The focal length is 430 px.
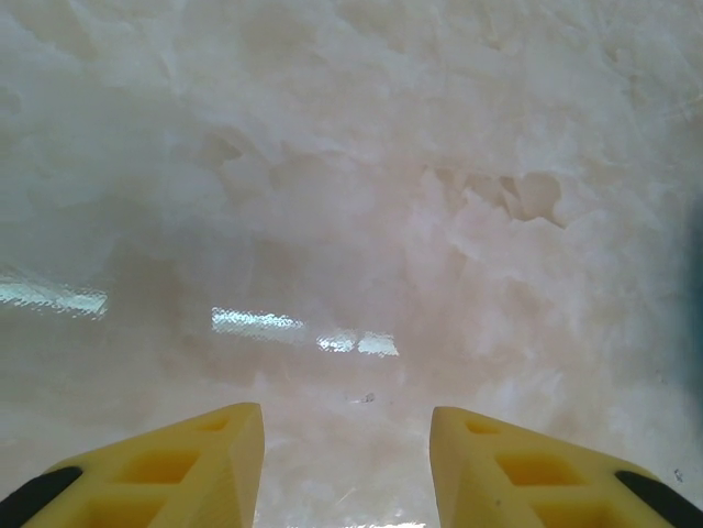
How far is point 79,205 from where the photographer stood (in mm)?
142

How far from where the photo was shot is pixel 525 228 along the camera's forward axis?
0.215 meters

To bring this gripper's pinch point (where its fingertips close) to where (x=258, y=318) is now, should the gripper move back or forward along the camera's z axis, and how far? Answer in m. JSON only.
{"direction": "forward", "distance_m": 0.067}

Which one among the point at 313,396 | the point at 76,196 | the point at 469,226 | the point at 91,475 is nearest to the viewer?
the point at 91,475

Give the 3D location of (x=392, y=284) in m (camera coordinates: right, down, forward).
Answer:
(0.020, 0.007, 0.184)

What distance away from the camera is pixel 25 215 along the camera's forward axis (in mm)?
136

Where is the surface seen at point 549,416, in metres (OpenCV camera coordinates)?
(0.101, 0.073, 0.211)

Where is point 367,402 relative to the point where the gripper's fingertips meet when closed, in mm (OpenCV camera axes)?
(8, 20, 81)

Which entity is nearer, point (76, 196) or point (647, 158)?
point (76, 196)

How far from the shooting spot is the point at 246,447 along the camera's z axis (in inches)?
3.15

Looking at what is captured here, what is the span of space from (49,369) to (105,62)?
0.105m

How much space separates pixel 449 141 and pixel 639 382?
0.172 metres

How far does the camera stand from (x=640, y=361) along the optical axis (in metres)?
0.239

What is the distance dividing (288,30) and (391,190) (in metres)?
0.078

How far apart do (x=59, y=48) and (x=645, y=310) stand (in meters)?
0.302

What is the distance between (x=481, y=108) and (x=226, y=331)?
15.9 cm

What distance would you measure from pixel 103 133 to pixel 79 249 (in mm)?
40

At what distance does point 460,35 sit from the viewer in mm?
209

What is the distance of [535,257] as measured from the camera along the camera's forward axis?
216 mm

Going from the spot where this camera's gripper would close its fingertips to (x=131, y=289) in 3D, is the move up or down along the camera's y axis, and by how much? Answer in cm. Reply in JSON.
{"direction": "up", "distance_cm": 2.7}

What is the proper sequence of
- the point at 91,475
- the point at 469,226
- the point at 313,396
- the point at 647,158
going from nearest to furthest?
the point at 91,475 < the point at 313,396 < the point at 469,226 < the point at 647,158

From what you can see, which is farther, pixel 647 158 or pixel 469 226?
pixel 647 158

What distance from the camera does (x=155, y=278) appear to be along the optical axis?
0.149m

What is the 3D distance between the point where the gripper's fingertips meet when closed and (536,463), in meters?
0.039

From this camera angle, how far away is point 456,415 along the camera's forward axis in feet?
0.273

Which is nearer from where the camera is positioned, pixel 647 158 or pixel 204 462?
pixel 204 462

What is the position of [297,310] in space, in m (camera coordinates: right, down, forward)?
(-0.018, 0.017, 0.167)
